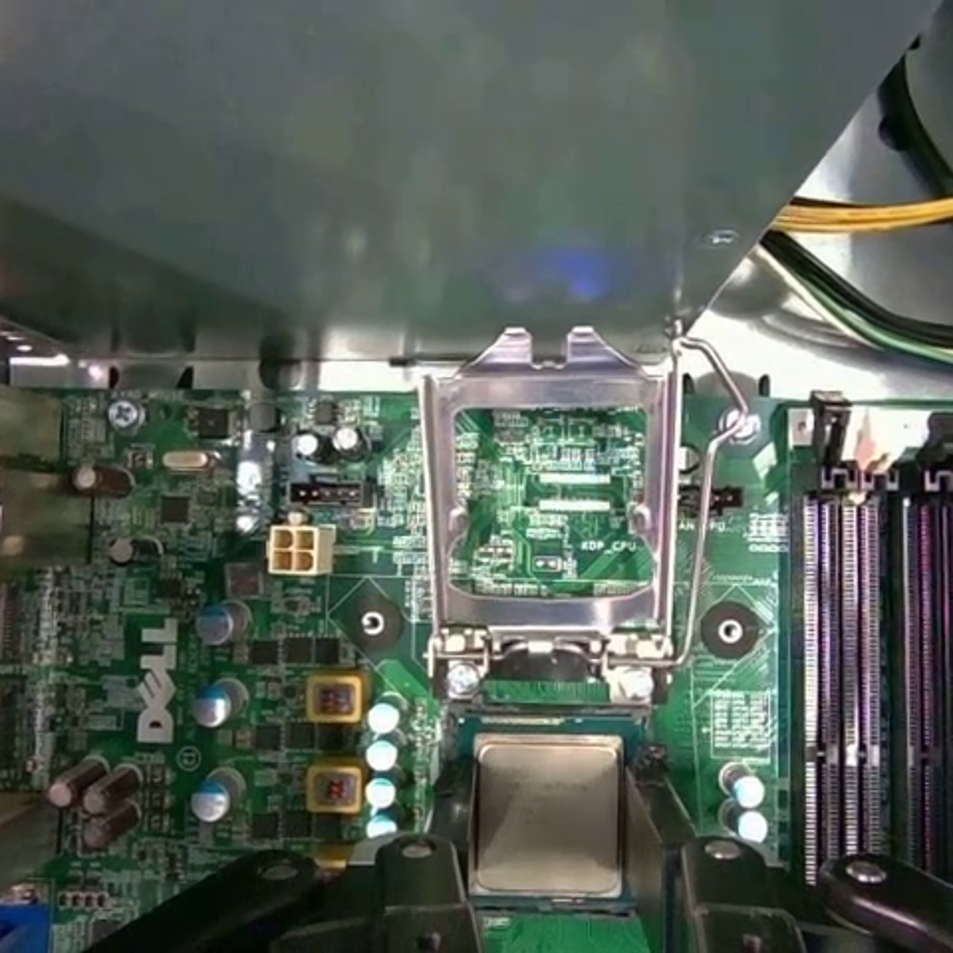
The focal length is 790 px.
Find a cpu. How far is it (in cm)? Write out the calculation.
Location: (548, 820)
Endpoints: (546, 897), (550, 735)
Span in the image = √((550 − 546)² + (897 − 735)²) = 162 px
Real span ≈ 3.2 cm
Distance = focal length × real span ÷ span in the image = 790 × 3.2 ÷ 162 = 15.6 cm
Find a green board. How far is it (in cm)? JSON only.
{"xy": [169, 594], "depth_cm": 16.9}
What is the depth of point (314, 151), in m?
0.082
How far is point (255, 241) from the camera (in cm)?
10.7
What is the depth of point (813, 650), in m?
0.160
